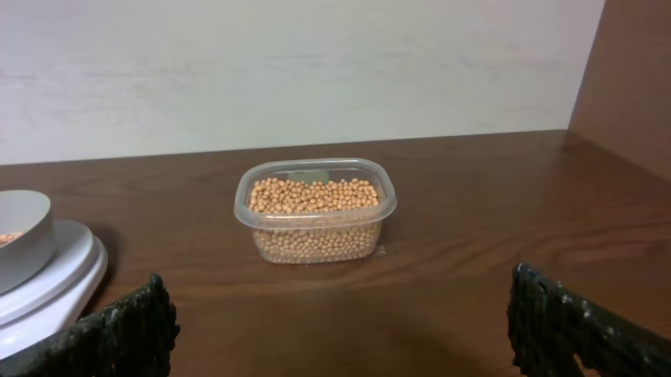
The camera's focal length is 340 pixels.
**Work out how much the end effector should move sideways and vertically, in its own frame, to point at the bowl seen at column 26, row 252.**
Left by 253 millimetres / down by 94 millimetres

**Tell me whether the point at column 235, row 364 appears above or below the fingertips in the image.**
Below

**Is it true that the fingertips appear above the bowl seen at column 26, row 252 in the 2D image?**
No

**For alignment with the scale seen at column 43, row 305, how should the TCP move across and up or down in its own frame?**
Left by 241 millimetres / down by 135 millimetres

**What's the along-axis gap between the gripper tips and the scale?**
About 140 millimetres

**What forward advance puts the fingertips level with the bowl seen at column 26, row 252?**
About 156 millimetres

